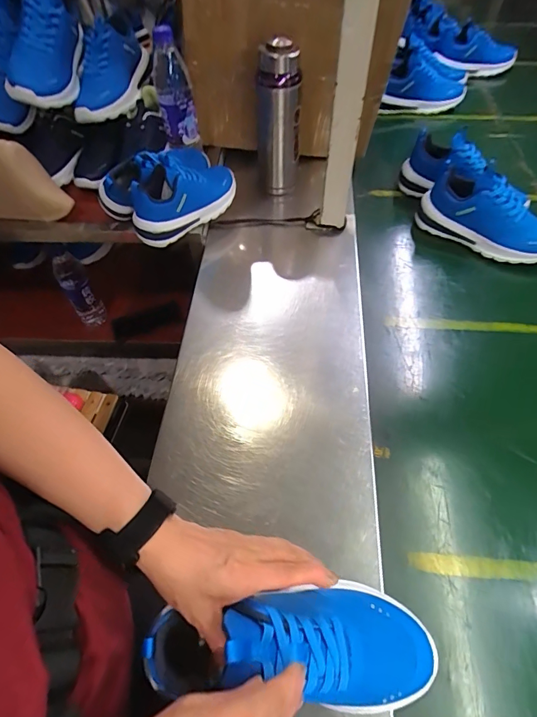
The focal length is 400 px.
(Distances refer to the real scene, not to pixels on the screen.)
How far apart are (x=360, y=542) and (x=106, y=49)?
0.850m

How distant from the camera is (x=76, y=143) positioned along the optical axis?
756 mm

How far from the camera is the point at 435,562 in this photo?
0.441 metres

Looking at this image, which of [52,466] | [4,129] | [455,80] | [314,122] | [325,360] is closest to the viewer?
[52,466]

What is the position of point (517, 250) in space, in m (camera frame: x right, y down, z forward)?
(0.438, -0.190, 0.701)

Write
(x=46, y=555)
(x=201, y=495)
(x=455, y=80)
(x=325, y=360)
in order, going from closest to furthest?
(x=46, y=555) < (x=201, y=495) < (x=325, y=360) < (x=455, y=80)

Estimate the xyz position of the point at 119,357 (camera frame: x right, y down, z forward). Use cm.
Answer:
(-41.7, -0.4, 111.6)

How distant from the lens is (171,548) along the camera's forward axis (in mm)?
312

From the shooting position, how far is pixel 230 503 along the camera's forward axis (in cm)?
45.3

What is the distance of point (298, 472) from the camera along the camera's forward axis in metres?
0.475

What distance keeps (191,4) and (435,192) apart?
1.732 ft

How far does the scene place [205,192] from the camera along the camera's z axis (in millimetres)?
655

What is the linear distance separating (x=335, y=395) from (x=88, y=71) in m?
0.689

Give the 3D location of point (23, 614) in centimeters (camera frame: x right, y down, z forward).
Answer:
(-13.7, 14.2, 22.2)

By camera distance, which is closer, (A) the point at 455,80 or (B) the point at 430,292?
(B) the point at 430,292

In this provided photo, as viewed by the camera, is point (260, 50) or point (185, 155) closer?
point (260, 50)

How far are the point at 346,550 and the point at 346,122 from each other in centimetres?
55.1

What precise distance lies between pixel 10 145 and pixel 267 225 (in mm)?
429

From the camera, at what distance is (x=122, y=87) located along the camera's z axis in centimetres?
69.0

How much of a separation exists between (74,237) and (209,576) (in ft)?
2.106

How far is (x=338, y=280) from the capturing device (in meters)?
0.659

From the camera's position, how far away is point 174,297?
3.496 feet

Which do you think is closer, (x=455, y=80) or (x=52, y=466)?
(x=52, y=466)
